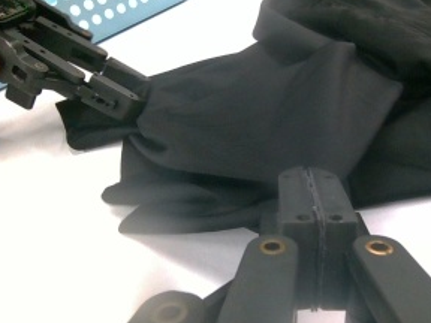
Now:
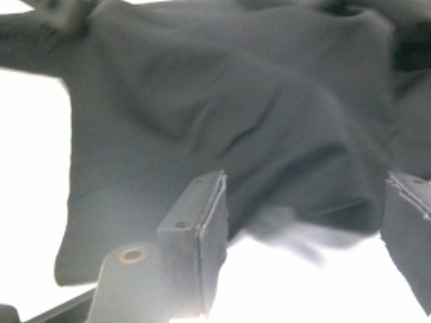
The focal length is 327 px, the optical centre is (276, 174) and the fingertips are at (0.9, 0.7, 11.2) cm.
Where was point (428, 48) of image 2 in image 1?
[428, 82]
